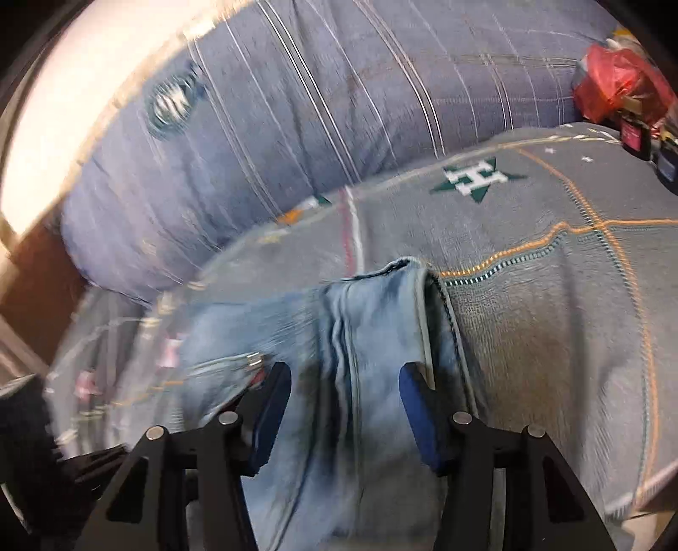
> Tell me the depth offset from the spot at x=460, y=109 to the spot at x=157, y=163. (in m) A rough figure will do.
0.06
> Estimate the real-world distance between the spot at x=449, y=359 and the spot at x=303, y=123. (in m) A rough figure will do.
0.38
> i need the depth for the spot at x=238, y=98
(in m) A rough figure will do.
0.31
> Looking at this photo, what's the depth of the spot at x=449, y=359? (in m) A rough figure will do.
0.12
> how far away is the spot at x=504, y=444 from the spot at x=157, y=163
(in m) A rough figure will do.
0.59
